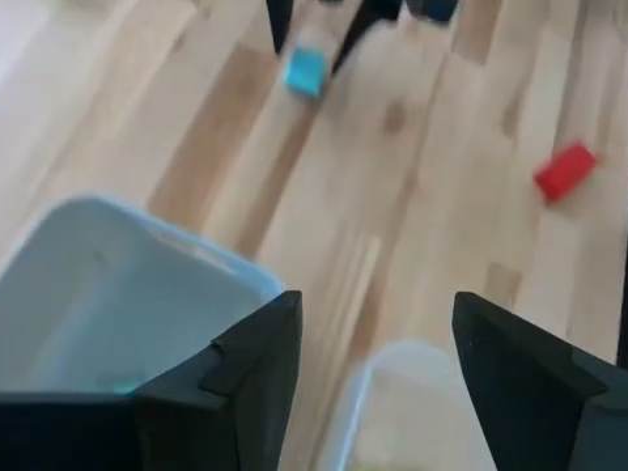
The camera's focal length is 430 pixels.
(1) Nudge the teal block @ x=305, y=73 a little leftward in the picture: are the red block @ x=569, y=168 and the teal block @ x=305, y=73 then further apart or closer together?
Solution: further apart
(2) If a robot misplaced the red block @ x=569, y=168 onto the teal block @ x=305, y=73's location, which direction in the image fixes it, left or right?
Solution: right
